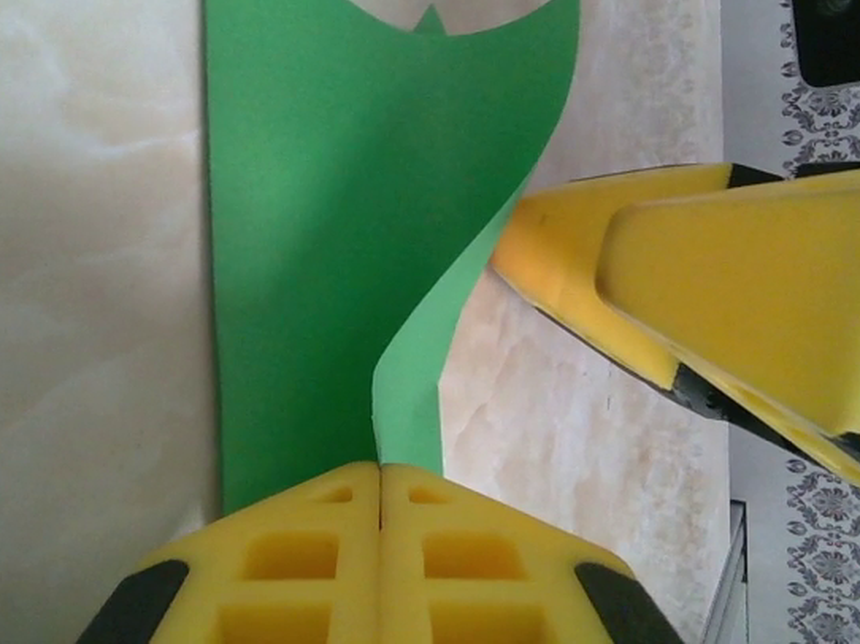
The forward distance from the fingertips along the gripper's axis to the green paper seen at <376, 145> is 0.05 meters.
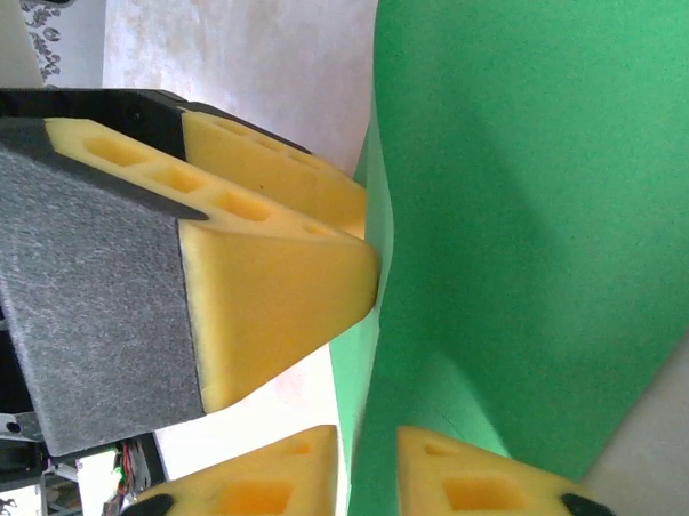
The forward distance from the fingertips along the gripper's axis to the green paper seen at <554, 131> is 0.02 meters.
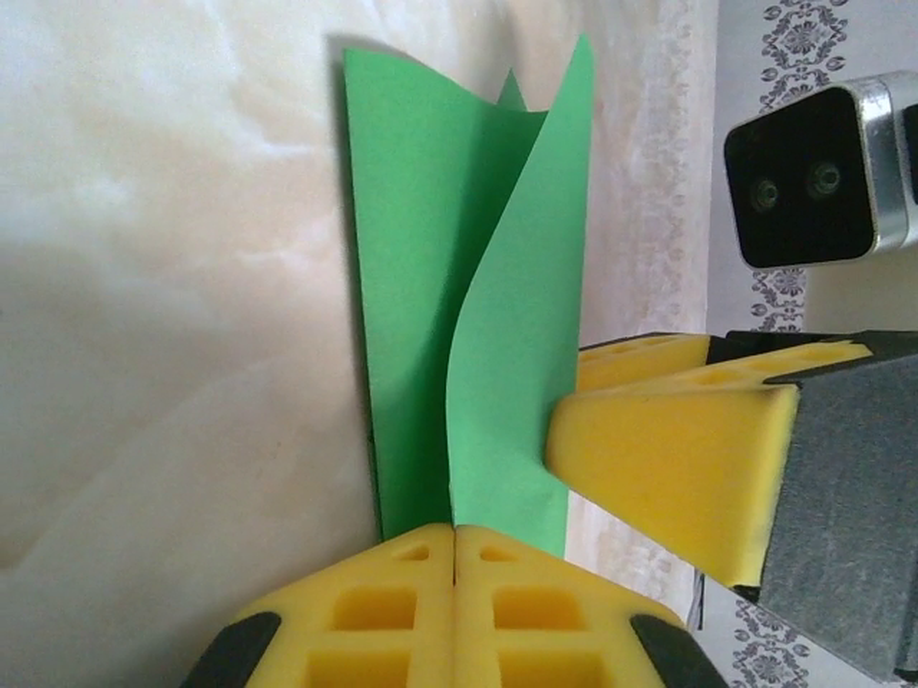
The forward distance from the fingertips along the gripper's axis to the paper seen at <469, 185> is 0.04 meters.
